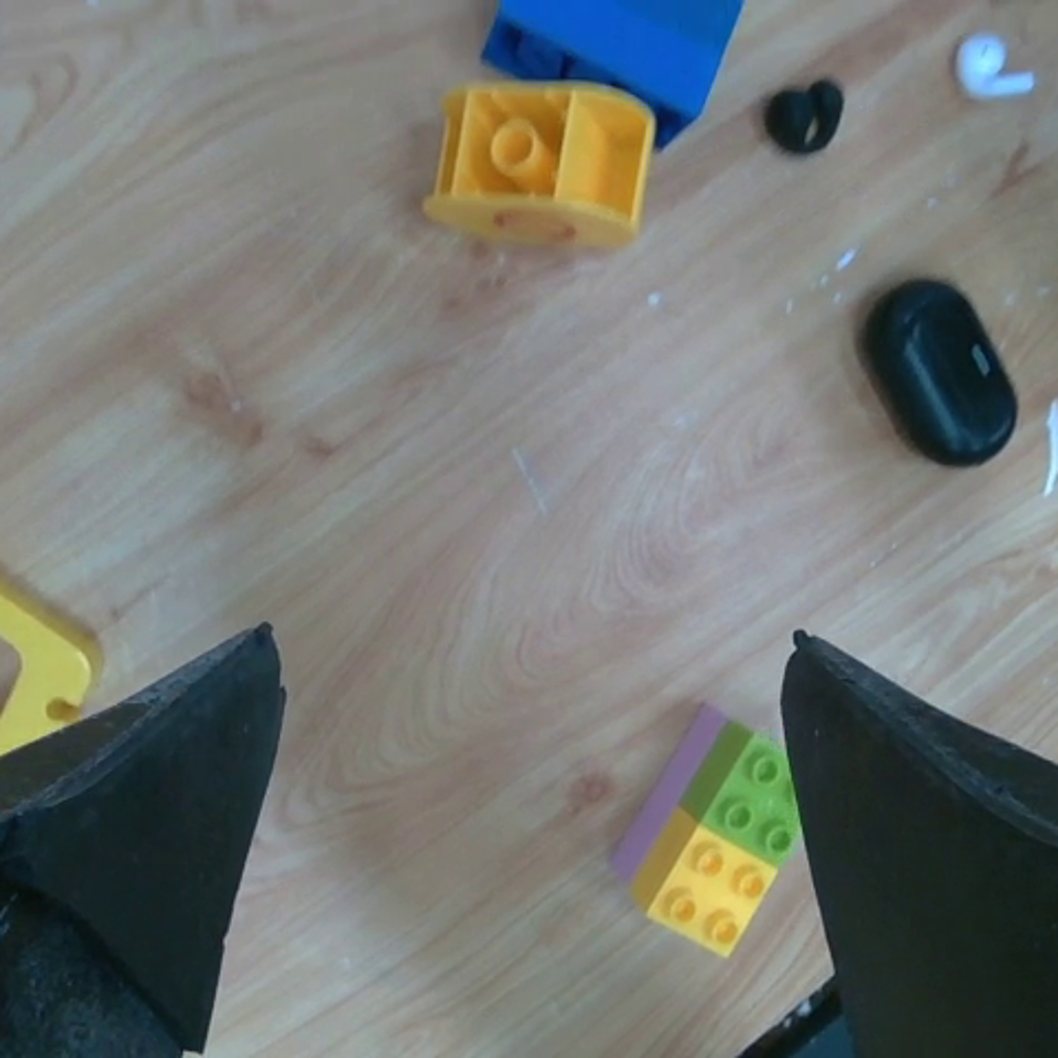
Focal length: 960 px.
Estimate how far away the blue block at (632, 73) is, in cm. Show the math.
Actual size: about 6.1 cm
Endpoints: (510, 73), (715, 73)
Size in the image = 715 - 510 = 205 px
Depth = focal length * actual size / size in the image = 960 * 6.1 / 205 = 28.6 cm
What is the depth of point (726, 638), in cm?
32.4
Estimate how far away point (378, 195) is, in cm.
28.7
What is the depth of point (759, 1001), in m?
0.339
